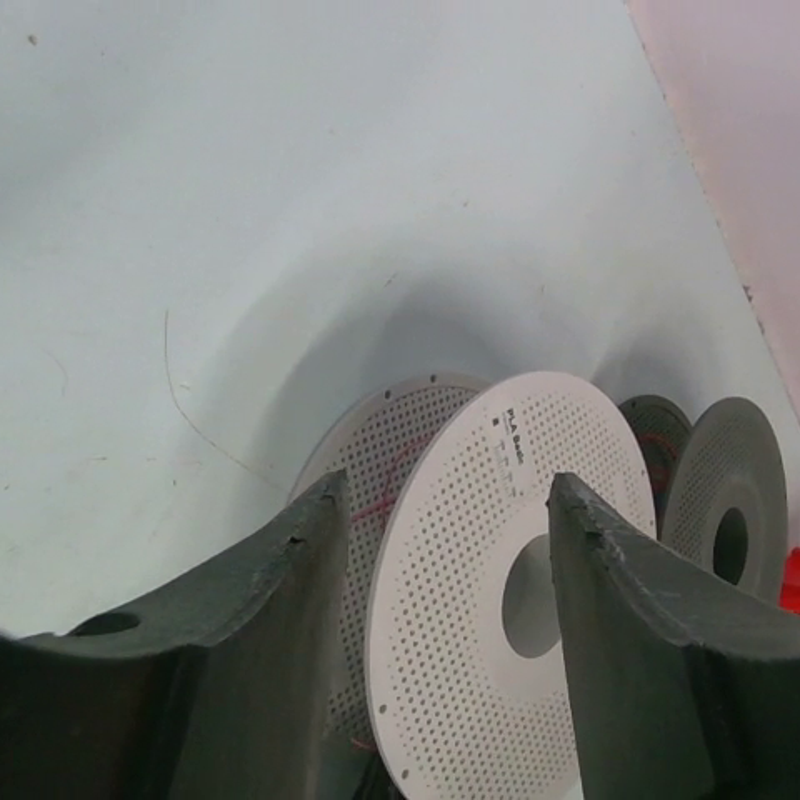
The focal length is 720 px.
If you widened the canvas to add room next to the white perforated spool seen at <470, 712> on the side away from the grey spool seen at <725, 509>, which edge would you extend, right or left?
Left.

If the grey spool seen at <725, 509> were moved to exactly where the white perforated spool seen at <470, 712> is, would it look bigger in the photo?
Yes.

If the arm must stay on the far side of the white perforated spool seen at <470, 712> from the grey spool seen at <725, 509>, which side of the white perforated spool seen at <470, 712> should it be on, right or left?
Left.

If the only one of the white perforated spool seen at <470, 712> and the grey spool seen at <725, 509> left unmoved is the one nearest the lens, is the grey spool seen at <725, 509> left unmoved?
No.

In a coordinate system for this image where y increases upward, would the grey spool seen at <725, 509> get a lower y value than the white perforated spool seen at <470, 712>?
No.

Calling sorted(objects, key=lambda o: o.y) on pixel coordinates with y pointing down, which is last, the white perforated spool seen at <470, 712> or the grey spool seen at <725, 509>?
The white perforated spool.

